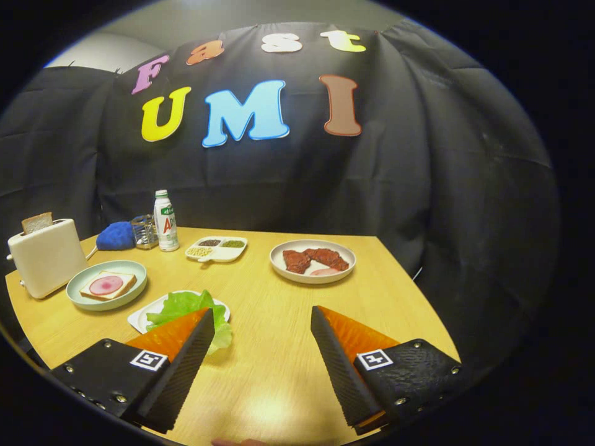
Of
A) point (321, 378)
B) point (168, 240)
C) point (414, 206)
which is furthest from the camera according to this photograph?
point (414, 206)

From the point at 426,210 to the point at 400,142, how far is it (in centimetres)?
25.9

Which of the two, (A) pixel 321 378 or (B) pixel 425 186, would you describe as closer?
(A) pixel 321 378

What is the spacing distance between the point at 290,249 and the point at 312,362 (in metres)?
0.346

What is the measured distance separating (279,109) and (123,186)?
85.3cm

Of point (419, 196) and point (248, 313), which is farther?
point (419, 196)

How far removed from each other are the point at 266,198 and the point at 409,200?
1.615 feet

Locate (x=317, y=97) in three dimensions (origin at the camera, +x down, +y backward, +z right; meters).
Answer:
(-0.474, -0.548, 0.084)

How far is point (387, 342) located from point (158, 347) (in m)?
0.108

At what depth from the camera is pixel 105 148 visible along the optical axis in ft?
1.941

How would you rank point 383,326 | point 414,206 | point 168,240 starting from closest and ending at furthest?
point 383,326 → point 168,240 → point 414,206

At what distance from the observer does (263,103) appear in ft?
1.995

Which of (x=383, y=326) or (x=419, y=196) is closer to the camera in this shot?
(x=383, y=326)

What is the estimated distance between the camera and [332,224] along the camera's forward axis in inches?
27.63

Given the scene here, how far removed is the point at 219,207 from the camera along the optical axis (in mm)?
751

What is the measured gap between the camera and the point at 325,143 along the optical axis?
1.981 feet

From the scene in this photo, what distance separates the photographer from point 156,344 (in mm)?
60

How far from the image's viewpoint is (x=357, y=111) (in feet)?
1.764

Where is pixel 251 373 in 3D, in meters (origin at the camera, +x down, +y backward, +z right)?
(0.195, -0.164, -0.043)

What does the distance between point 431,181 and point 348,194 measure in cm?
28.7

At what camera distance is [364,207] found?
630 millimetres

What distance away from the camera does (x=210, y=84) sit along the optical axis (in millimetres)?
611

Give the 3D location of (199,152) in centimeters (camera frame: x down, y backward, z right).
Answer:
(-33.2, -70.3, -38.0)
